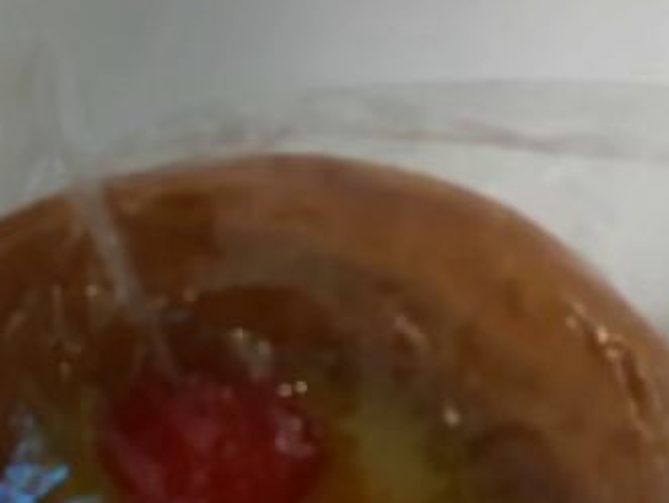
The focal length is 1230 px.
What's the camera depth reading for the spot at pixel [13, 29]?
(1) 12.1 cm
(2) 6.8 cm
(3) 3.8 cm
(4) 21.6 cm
4
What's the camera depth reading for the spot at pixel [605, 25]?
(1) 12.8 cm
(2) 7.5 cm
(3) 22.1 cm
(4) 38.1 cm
3
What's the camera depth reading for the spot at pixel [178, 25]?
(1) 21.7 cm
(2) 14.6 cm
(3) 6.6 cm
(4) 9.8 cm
1
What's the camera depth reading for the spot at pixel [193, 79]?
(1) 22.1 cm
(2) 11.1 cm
1
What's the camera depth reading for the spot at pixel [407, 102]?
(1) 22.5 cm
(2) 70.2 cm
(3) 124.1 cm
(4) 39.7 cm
1
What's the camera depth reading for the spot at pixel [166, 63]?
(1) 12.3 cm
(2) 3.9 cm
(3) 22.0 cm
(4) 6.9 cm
3
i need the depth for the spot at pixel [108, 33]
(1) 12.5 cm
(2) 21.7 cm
2
